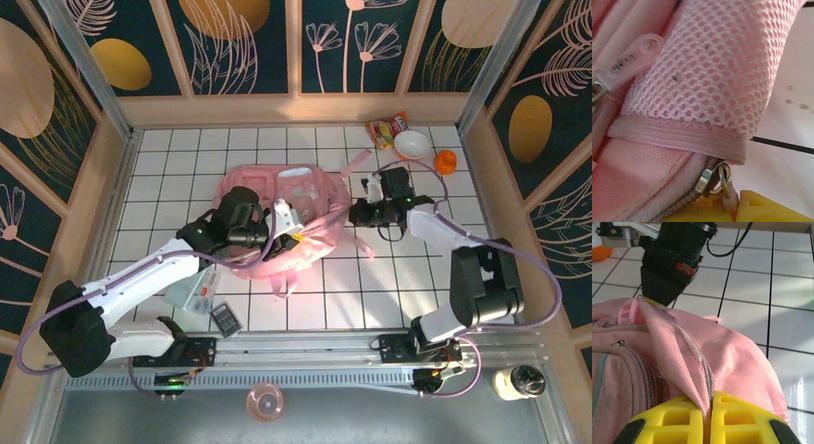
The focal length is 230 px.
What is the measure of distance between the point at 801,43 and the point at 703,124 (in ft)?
0.382

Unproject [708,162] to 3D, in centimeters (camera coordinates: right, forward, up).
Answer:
(0.2, 7.6, -1.7)

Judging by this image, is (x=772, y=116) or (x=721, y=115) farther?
(x=772, y=116)

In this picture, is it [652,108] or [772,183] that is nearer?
[652,108]

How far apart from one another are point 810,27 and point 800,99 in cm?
4.9

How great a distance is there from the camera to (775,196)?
0.532 feet

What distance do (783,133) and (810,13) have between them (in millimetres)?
84

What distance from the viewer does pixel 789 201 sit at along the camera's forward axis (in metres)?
0.156

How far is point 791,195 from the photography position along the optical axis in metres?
0.155

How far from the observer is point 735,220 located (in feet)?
0.218

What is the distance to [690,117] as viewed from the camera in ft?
0.248

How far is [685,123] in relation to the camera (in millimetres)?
76

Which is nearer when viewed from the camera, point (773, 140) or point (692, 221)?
point (692, 221)

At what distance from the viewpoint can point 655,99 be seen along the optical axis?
0.266 ft

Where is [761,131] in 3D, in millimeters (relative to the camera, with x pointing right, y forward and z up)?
(44, 171, -15)

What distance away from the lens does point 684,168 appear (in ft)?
0.241

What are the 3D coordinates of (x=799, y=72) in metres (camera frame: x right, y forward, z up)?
(0.067, 0.155, 0.027)

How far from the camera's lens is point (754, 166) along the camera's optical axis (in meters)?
0.174

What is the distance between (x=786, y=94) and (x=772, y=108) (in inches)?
0.57

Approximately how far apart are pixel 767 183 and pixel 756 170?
1.2 cm

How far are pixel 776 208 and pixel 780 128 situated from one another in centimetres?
9.8
